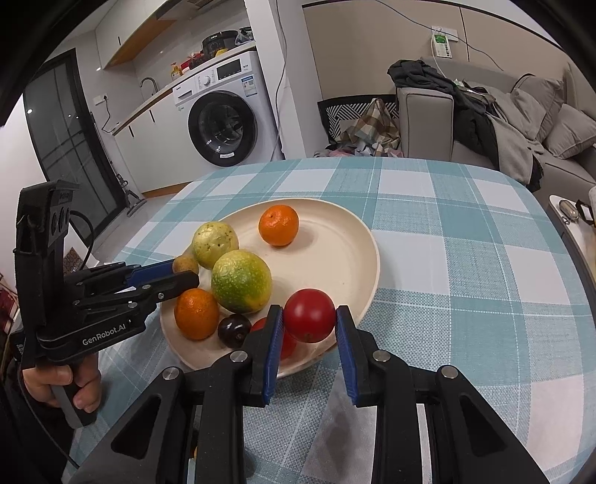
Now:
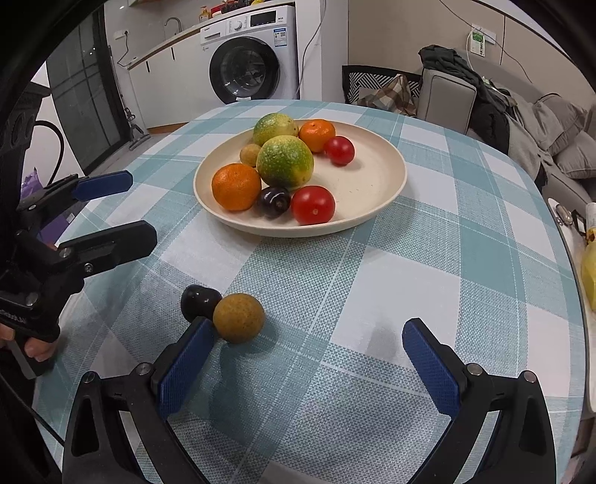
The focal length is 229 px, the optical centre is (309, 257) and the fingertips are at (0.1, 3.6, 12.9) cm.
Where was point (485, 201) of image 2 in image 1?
[482, 257]
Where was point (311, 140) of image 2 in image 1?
[271, 235]
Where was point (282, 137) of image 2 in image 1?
[228, 258]
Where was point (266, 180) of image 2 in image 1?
[223, 306]
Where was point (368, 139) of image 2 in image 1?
[336, 217]
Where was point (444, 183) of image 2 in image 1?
[431, 249]
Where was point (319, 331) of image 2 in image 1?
[291, 464]
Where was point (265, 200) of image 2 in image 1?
[225, 332]
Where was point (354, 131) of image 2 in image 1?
[320, 208]
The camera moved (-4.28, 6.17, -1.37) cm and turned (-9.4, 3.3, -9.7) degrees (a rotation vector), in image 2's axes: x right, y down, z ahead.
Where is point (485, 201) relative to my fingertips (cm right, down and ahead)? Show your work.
In image 1: (482, 257)
Lens distortion: too large to triangulate
Depth by eye ≈ 19.5 cm
Right of the camera ≈ 19.8 cm
Down from the camera ≈ -6.3 cm
From the fingertips = (right, down, depth) − fingertips = (19.8, -6.3, 19.5) − (0.1, 3.6, 12.9) = (19.7, -9.9, 6.6) cm
Between the fingers? no
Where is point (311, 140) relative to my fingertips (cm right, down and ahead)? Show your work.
In image 1: (271, 235)
Lens distortion: too large to triangulate
Depth by eye ≈ 21.8 cm
Right of the camera ≈ 0.3 cm
Down from the camera ≈ -12.3 cm
From the fingertips = (right, down, depth) − fingertips = (0.3, -12.3, 21.8) − (0.1, 3.6, 12.9) = (0.2, -15.9, 8.9) cm
Between the fingers? no
